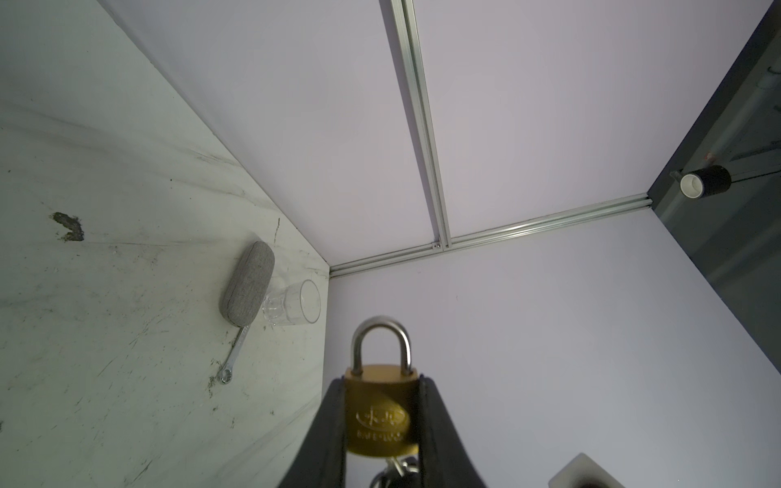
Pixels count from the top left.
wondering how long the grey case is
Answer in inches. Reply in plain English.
It measures roughly 6.0 in.
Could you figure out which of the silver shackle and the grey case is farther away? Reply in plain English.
The grey case is further.
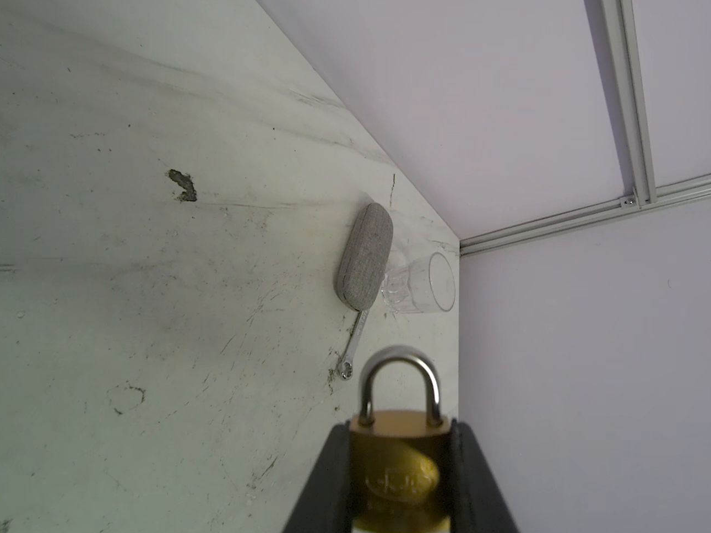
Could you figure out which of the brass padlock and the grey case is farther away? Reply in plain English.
The grey case is further.
